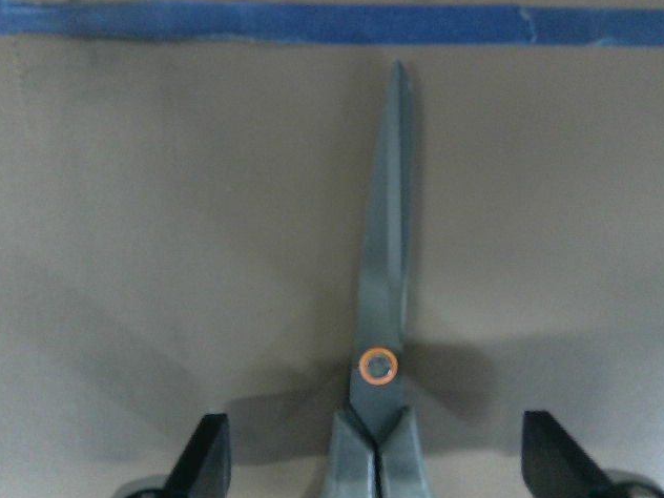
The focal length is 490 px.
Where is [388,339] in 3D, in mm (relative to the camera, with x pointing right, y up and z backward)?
(16, -26, -138)

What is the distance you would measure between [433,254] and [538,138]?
4.4 cm

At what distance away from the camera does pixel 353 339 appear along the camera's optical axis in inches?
5.64

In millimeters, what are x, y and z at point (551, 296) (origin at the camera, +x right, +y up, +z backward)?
(65, -14, -143)

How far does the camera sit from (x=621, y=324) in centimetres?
14.5

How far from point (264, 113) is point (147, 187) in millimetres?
38

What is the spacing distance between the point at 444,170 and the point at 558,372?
2.79 inches

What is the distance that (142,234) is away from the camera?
13.6 centimetres

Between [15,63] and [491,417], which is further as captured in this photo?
[491,417]

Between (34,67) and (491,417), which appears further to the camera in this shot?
(491,417)

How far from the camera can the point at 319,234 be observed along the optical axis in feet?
0.452

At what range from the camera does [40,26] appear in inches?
4.99

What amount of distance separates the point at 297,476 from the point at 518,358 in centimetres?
7.6

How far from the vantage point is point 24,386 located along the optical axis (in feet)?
0.465

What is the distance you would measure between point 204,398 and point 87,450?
39 millimetres

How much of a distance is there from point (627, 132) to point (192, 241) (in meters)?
0.126

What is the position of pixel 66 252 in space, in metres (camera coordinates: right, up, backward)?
(-0.074, -0.001, -0.136)

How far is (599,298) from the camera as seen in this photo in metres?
0.143

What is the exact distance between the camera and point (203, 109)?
13.1 centimetres

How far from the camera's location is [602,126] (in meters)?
0.135
